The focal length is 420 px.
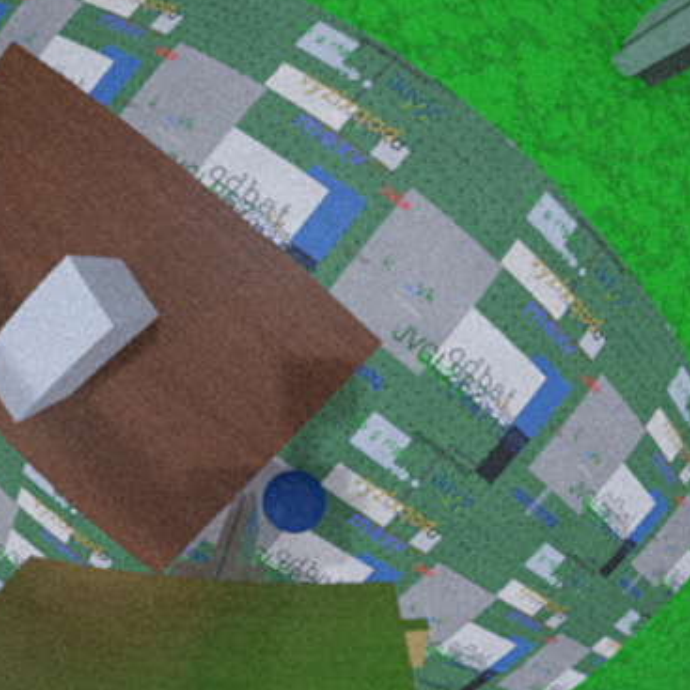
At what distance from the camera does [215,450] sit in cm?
25.4

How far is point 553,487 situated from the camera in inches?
10.71

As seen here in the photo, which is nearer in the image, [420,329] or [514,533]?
[420,329]

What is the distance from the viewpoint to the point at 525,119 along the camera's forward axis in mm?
1002

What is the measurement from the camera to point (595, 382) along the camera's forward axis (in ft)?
0.86

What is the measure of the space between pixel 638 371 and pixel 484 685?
331mm

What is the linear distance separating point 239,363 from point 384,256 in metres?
0.11

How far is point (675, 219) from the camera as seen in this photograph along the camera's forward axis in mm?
1060

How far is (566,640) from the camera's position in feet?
0.99

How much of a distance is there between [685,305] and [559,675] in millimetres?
1316

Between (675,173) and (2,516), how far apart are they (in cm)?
178.2

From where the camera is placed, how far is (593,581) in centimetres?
29.1

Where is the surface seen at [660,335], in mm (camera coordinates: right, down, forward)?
(242, -14, 260)

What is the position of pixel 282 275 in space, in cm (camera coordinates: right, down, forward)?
(-3.6, -4.1, 24.1)

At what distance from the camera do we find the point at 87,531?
259 mm

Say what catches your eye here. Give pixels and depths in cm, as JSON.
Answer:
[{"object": "ball", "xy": [294, 501], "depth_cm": 22.3}, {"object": "block", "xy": [64, 333], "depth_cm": 17.8}]

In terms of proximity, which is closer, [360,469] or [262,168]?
[262,168]

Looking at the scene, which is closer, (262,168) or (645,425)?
(262,168)
